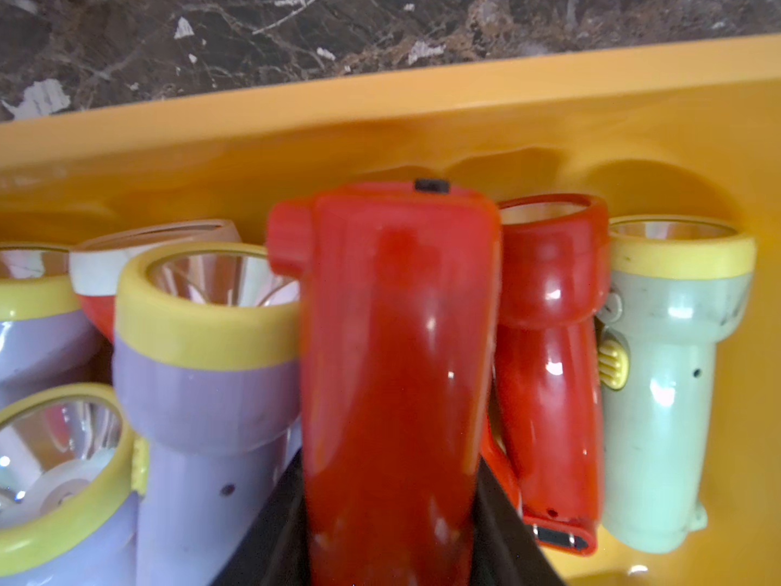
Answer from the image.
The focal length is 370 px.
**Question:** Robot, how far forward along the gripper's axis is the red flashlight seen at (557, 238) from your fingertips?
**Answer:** 3.5 centimeters

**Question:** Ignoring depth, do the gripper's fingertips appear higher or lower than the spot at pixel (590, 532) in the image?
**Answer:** Higher

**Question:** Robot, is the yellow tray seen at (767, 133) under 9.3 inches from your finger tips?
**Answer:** Yes

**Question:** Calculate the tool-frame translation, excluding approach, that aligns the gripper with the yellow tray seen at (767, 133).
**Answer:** 9.6 centimeters right, 7.2 centimeters up

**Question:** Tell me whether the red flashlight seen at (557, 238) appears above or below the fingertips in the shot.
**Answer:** Above

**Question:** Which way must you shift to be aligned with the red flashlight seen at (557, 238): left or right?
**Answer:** Right

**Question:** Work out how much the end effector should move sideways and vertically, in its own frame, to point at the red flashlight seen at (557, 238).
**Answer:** 4.9 centimeters right, 4.5 centimeters up

